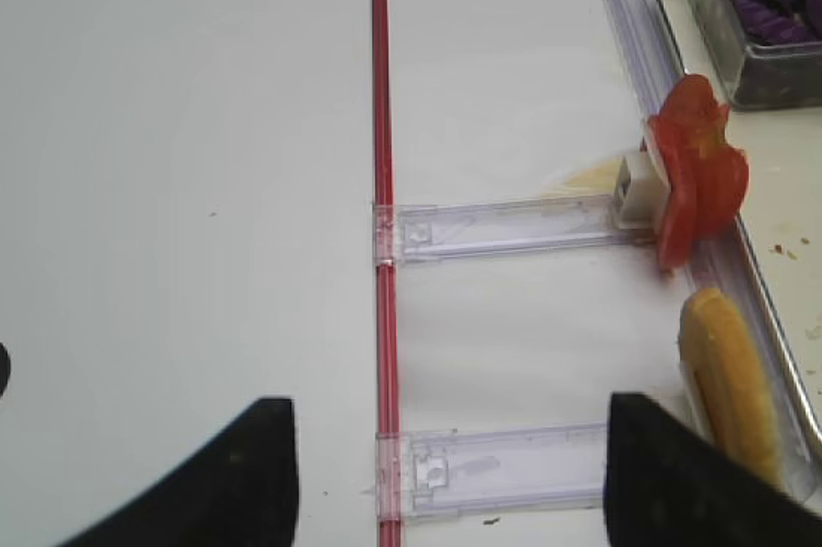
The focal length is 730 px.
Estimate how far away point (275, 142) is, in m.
0.453
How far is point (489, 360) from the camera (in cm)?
36.3
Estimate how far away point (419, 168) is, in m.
0.436
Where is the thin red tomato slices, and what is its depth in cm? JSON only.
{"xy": [700, 180], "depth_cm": 36.4}
